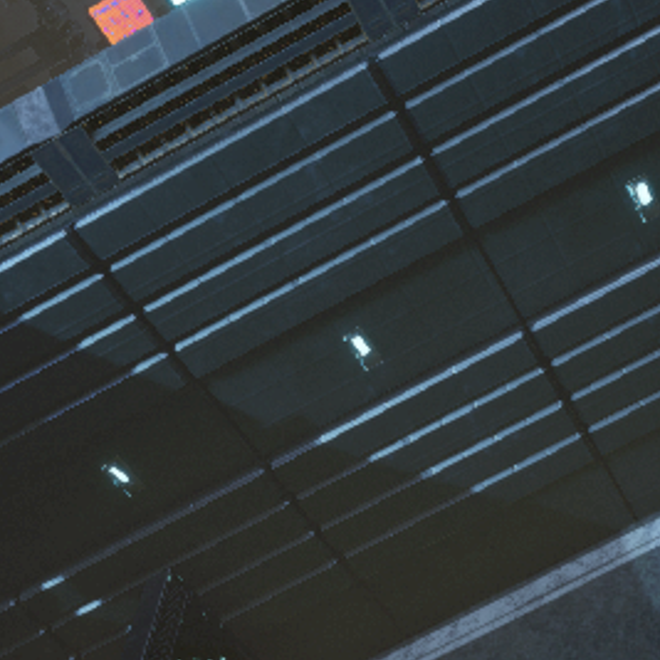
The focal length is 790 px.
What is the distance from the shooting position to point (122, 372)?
16168 millimetres

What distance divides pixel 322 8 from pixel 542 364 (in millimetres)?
8056

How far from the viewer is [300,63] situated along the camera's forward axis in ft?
44.9

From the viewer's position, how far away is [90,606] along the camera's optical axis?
18.7 metres

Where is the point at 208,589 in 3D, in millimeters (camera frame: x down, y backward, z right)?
(5413, -18400, -2347)

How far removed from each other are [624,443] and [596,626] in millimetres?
3743

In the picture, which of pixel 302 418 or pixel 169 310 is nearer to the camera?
pixel 169 310

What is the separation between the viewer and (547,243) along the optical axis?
1457cm

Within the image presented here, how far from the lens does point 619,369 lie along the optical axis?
1567cm

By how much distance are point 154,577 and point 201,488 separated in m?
2.22

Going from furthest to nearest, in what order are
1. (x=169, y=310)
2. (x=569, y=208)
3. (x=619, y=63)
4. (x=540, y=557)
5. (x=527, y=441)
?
(x=540, y=557) > (x=527, y=441) > (x=169, y=310) > (x=569, y=208) > (x=619, y=63)

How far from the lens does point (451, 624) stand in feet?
61.9

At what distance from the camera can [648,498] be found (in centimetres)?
1730

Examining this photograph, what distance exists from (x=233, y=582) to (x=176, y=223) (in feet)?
26.7

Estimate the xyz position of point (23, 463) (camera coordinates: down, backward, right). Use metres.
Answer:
(2.42, -16.96, -5.61)

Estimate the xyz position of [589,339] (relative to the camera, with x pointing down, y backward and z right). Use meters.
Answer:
(0.19, -15.40, 5.28)

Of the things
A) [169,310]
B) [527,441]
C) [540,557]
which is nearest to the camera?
[169,310]

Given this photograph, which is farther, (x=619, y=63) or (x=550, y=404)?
(x=550, y=404)

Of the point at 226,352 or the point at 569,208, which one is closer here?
the point at 569,208

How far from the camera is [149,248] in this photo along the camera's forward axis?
14802 millimetres

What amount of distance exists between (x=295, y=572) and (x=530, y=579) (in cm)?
531

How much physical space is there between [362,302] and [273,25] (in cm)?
526

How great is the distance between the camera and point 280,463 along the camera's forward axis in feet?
55.3
